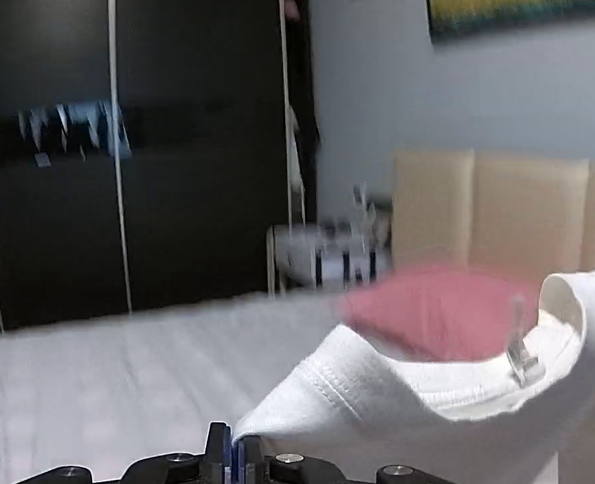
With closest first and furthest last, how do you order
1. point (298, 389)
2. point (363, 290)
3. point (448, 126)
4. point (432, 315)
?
point (298, 389) → point (432, 315) → point (363, 290) → point (448, 126)

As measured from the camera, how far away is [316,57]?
2.154 metres

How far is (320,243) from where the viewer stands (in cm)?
188.0

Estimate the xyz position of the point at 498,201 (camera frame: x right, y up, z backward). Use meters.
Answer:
(0.573, 0.130, -1.357)

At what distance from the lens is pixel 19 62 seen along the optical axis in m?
1.717

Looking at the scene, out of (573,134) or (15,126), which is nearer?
(573,134)

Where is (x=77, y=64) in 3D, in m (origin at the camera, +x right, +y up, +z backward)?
(-0.866, 0.761, -1.831)

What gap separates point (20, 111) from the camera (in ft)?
5.737

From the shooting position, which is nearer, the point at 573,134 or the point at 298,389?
the point at 298,389

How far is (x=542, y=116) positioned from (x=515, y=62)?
0.587 ft

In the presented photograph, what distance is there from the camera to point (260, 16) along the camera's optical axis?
2.157 metres

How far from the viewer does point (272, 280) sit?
1952 millimetres

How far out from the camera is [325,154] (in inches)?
86.12

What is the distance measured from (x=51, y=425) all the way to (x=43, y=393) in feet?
0.494

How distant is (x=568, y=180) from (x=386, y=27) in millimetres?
931

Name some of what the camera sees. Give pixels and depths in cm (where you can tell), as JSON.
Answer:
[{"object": "white T-shirt", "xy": [467, 405]}, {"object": "bed", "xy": [47, 405], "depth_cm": 93.7}, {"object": "black wardrobe", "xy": [134, 136], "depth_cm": 197.7}]

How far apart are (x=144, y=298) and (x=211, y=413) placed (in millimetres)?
1217

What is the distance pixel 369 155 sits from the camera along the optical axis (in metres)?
1.927
